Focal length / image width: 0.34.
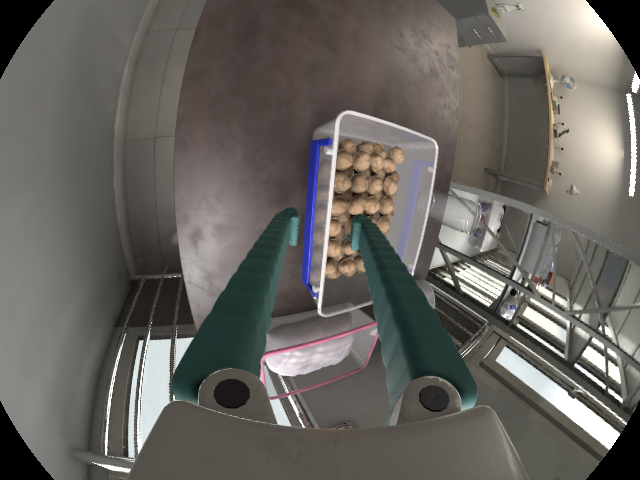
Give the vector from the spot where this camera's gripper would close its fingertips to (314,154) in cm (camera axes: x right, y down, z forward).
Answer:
(-1.5, -11.1, 0.4)

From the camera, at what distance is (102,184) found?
529 mm

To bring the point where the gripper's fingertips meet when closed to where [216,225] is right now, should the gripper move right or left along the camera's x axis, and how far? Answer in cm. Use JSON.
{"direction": "left", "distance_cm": 18.1}

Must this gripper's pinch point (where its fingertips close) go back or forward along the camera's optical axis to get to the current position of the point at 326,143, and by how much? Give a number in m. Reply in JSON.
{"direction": "back", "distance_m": 0.031}

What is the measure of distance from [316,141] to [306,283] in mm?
239

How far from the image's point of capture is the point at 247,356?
0.06 m

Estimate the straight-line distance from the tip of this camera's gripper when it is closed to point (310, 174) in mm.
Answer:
91

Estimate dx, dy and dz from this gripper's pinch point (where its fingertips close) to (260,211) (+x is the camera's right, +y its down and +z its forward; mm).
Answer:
(-110, -33, 60)

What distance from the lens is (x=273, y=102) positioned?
0.987 ft

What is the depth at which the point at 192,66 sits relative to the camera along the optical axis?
0.22m

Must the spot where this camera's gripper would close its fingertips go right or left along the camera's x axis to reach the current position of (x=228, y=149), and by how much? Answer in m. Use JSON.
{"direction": "left", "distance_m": 0.152}

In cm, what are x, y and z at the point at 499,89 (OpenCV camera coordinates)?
(264.7, -221.9, 182.2)

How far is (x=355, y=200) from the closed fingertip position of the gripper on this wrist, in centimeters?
11.2

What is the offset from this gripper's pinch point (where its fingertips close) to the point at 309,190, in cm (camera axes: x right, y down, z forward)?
(-2.3, -6.1, 3.0)

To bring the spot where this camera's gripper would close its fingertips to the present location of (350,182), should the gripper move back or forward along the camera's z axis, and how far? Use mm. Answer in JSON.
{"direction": "forward", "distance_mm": 57}

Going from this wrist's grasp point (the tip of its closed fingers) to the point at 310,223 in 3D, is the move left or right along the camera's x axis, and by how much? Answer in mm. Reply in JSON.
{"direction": "left", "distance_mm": 22}

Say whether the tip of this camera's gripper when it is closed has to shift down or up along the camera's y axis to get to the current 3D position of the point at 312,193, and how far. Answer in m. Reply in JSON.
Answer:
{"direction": "up", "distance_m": 0.054}

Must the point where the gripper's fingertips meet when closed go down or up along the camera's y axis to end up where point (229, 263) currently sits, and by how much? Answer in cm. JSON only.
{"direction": "down", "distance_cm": 6.0}
